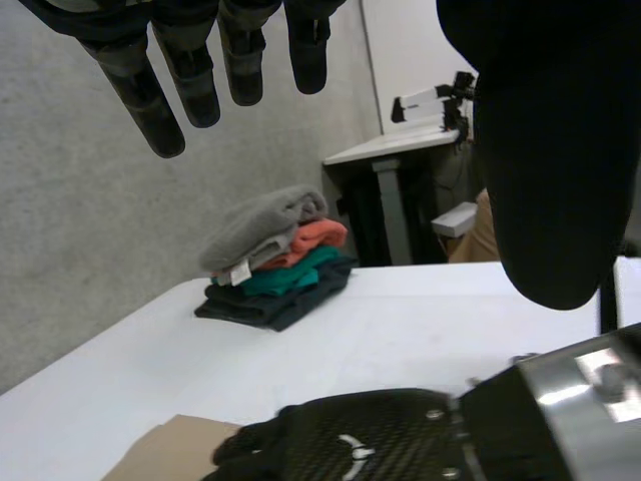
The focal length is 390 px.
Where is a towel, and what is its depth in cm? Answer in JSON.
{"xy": [256, 232], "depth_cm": 59.1}
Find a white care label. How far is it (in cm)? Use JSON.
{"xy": [241, 273], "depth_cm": 62.0}
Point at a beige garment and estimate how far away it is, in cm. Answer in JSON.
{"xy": [477, 248], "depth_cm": 138.0}
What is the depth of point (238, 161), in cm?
123.3
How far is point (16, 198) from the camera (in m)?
0.657
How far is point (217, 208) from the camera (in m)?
1.129
